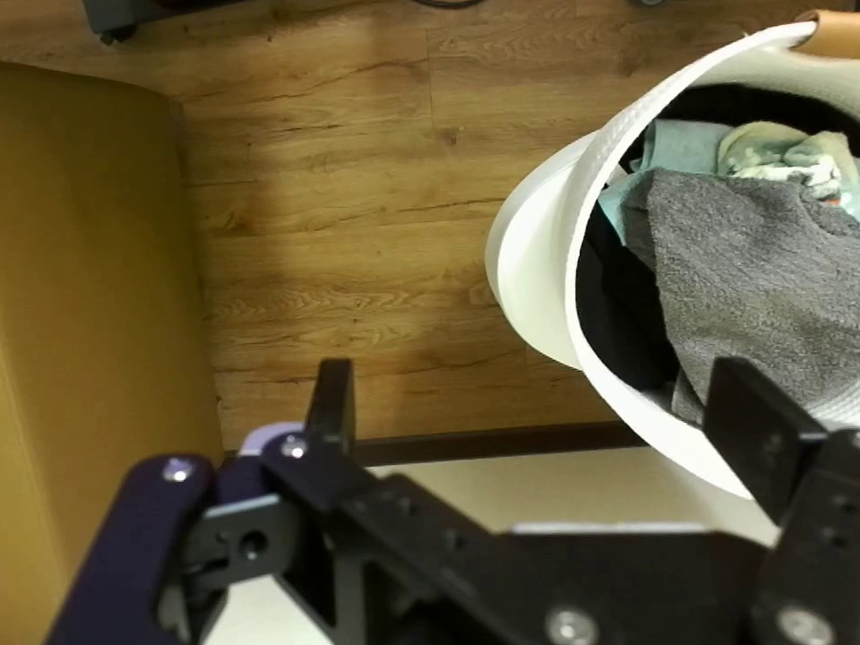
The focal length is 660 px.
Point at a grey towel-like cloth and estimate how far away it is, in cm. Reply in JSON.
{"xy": [786, 296], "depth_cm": 56.9}
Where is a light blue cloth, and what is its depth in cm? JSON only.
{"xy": [682, 141], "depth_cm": 64.5}
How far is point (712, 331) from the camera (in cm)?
61.6
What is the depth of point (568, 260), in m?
0.541
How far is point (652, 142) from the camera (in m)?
0.643
